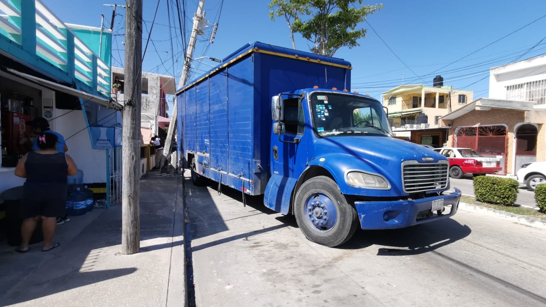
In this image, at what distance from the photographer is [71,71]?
6024 mm

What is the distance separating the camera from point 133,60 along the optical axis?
4101 millimetres

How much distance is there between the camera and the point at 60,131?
6.53 meters

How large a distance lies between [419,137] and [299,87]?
23.0 metres

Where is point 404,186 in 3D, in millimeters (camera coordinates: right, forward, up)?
(1811, 4207, -448)

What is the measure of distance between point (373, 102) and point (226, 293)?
14.2 ft

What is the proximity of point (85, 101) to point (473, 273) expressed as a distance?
7127 mm

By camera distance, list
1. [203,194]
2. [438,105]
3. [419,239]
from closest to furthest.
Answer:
[419,239], [203,194], [438,105]

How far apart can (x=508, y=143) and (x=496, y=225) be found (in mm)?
13692

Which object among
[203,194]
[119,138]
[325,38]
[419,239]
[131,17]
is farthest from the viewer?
[325,38]

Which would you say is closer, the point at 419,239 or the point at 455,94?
the point at 419,239

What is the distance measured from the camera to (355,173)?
14.1 feet

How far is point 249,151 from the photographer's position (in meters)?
6.11

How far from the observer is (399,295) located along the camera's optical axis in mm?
3328

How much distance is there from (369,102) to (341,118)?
0.82 metres

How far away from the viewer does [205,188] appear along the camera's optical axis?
34.7ft

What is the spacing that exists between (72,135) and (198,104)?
3.59 meters

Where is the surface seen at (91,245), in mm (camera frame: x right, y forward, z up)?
(-2708, 4566, -1365)

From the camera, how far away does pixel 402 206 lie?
4098 millimetres

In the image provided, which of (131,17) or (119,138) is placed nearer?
(131,17)

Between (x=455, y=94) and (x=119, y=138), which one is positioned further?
(x=455, y=94)

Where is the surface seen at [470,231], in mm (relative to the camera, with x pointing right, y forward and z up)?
(3621, 5625, -1441)

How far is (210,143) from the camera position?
8.59 metres
